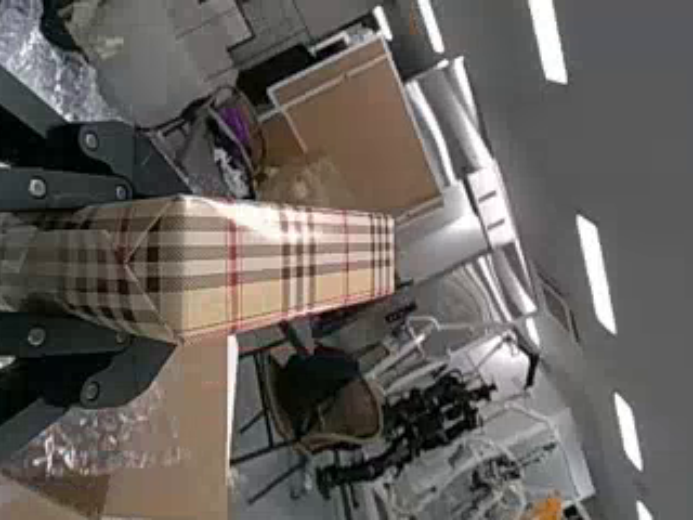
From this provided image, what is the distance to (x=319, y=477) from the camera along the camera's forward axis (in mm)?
3246

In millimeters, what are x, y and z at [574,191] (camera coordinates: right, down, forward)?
(1911, -572, 3763)

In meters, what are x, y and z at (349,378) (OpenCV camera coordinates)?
(0.019, 0.535, 2.144)

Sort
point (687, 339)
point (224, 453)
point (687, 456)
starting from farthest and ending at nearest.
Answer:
point (687, 456) → point (687, 339) → point (224, 453)

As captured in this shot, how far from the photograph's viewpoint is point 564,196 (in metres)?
4.01

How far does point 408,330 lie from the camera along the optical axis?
3.75 meters

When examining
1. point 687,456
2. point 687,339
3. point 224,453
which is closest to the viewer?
point 224,453

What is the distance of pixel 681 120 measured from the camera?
2221 mm

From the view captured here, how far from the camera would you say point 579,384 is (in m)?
6.12

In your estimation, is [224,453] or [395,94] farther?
[395,94]

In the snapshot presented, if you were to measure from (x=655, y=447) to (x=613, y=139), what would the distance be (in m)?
3.59

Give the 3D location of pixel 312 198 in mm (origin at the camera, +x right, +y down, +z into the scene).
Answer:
(-134, -256, 1972)

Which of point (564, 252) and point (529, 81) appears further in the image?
point (564, 252)

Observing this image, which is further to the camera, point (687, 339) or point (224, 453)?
point (687, 339)

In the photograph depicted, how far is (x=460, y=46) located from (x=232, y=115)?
2932 mm

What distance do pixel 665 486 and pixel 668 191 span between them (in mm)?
4011

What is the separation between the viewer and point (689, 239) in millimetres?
2574

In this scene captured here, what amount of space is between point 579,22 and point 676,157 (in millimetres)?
997

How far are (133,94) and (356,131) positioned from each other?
1.57m

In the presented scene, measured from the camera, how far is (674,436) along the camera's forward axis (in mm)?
4040

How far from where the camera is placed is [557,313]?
5.62 meters

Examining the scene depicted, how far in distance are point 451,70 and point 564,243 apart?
2.02 meters

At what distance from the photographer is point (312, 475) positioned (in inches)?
127.29
